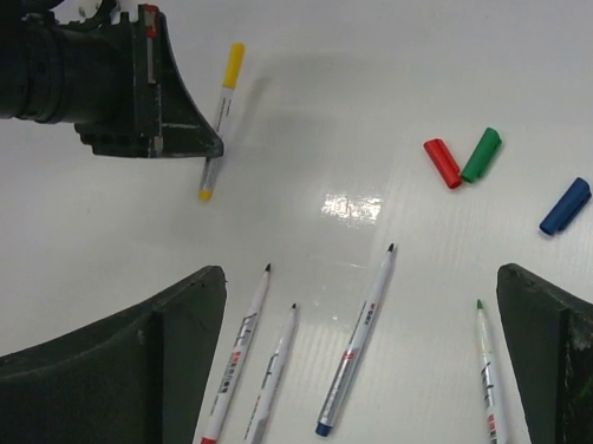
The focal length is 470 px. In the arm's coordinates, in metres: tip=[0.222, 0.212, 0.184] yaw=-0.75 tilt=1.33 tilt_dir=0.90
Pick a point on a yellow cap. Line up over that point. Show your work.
Yellow cap: pixel (239, 49)
Where the gripper would land: (446, 353)
Gap right in the picture ≈ -0.169 m
Gap up in the picture ≈ 0.285 m
Picture right, in the arm's axes = (cos(yaw), sin(yaw)) = (cos(-0.75), sin(-0.75)) = (0.732, -0.682)
Picture up, in the arm's axes = (-sin(yaw), cos(yaw)) = (0.682, 0.732)
Move = gap right × picture right + gap up × picture up = -0.169 × (0.732, -0.682) + 0.285 × (0.682, 0.732) = (0.071, 0.324) m
New position = tip + move = (0.222, 0.212) + (0.071, 0.324) = (0.293, 0.536) m
Distance to move = √(0.071² + 0.324²) = 0.332 m
Lined up already (within 0.02 m)? 0.332 ≥ 0.02, so no
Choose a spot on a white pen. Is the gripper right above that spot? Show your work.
White pen: pixel (243, 338)
Where the gripper would land: (446, 353)
Gap right in the picture ≈ -0.144 m
Gap up in the picture ≈ 0.016 m
Picture right, in the arm's axes = (cos(yaw), sin(yaw)) = (cos(-0.75), sin(-0.75)) = (0.732, -0.682)
Picture up, in the arm's axes = (-sin(yaw), cos(yaw)) = (0.682, 0.732)
Move = gap right × picture right + gap up × picture up = -0.144 × (0.732, -0.682) + 0.016 × (0.682, 0.732) = (-0.094, 0.110) m
New position = tip + move = (0.222, 0.212) + (-0.094, 0.110) = (0.128, 0.322) m
Distance to move = √((-0.094)² + 0.110²) = 0.145 m
Lined up (within 0.02 m)? 0.145 ≥ 0.02, so no
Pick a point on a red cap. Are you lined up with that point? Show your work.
Red cap: pixel (435, 148)
Where the gripper would land: (446, 353)
Gap right in the picture ≈ 0.004 m
Gap up in the picture ≈ 0.145 m
Picture right, in the arm's axes = (cos(yaw), sin(yaw)) = (cos(-0.75), sin(-0.75)) = (0.732, -0.682)
Picture up, in the arm's axes = (-sin(yaw), cos(yaw)) = (0.682, 0.732)
Move = gap right × picture right + gap up × picture up = 0.004 × (0.732, -0.682) + 0.145 × (0.682, 0.732) = (0.102, 0.103) m
New position = tip + move = (0.222, 0.212) + (0.102, 0.103) = (0.324, 0.315) m
Distance to move = √(0.102² + 0.103²) = 0.145 m
Lined up (within 0.02 m)? 0.145 ≥ 0.02, so no
